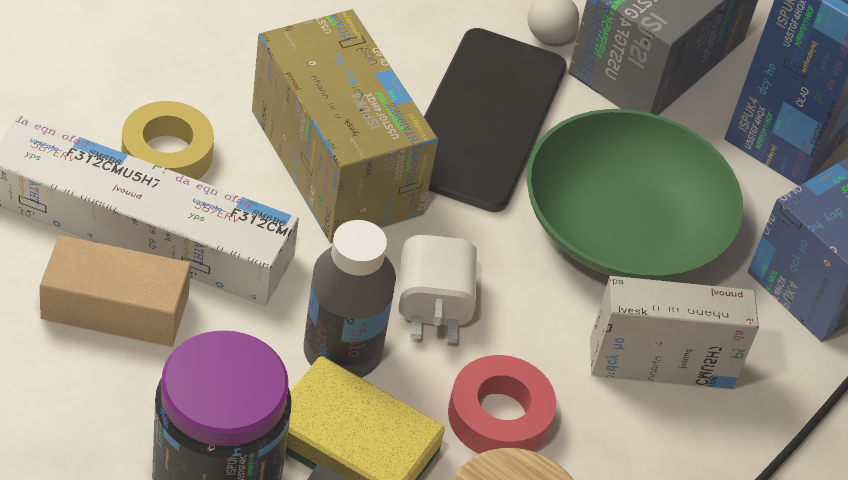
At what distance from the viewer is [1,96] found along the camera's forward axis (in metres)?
1.272

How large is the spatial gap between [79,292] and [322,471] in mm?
182

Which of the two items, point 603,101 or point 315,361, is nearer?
point 315,361

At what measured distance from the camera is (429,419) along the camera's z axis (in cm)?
112.1

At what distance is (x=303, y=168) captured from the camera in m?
1.232

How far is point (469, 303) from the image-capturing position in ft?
3.862

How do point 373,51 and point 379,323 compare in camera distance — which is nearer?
point 379,323

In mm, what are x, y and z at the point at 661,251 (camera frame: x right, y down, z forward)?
(152, 7, 1253)

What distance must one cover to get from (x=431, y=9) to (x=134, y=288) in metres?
0.347

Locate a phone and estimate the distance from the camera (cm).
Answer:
(489,116), 130.5 cm

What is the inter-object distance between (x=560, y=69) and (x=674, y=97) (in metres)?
0.081

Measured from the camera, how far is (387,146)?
1.187m

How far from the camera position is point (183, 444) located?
40.23 inches

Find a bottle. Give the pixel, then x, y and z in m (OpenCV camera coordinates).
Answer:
(351, 299), at (-0.041, 0.034, 1.106)

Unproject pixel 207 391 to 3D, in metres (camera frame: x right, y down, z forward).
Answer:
(-0.113, 0.079, 1.022)

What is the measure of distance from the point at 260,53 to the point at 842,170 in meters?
0.374

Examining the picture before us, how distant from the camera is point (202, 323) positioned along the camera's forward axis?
46.27 inches

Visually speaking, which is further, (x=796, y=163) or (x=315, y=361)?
(x=796, y=163)

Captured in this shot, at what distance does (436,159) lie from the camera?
4.179 ft
